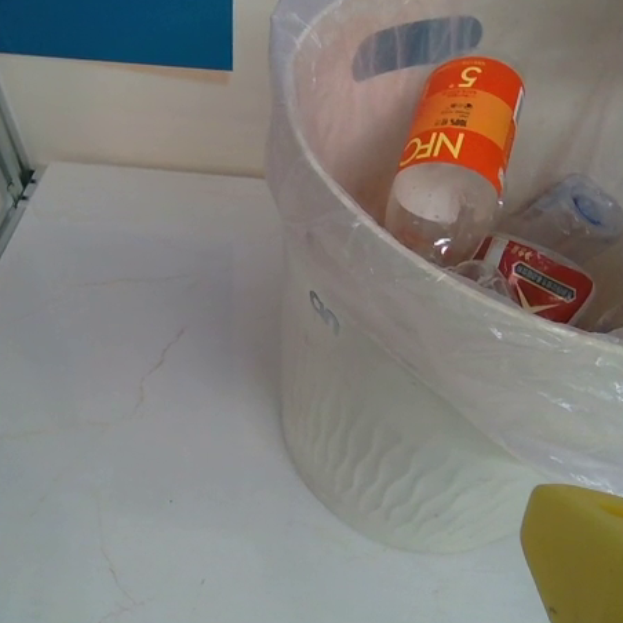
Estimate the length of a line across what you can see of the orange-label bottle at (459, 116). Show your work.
Real size ≈ 5.4 cm
Endpoints: (418, 106), (514, 131)
Size in pixels = √((514 − 418)² + (131 − 106)²) = 99 px
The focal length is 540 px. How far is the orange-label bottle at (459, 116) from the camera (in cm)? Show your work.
Distance = focal length × real size / size in pixels = 540 × 5.4 / 99 = 29.5 cm
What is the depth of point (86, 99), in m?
0.587
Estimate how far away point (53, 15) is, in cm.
51.7
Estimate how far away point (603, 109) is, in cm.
32.8
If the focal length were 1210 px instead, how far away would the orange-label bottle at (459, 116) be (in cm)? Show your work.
Distance = focal length × real size / size in pixels = 1210 × 5.4 / 99 = 66.0 cm
